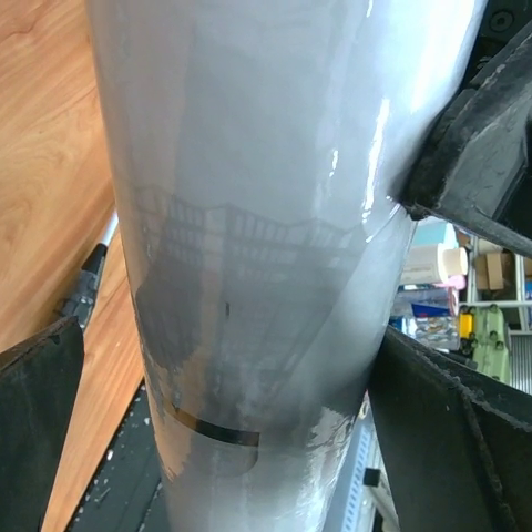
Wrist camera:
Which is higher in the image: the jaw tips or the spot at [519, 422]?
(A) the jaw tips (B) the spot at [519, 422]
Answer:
A
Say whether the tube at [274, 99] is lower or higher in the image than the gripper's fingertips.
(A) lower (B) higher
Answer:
B
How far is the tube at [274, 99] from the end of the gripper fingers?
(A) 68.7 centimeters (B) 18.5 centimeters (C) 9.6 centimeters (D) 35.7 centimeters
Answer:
C
